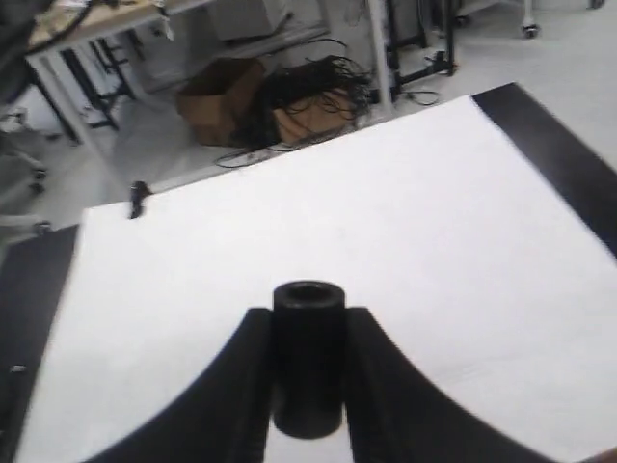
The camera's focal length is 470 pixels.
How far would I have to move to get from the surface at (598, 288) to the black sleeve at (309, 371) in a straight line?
About 16.8 inches

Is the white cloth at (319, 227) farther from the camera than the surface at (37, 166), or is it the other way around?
The surface at (37, 166)

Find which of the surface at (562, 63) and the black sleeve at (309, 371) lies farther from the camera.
The surface at (562, 63)

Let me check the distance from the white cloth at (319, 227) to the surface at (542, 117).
About 13.4 inches

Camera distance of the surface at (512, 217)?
About 20.6 inches

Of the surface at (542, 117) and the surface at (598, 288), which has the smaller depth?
The surface at (598, 288)

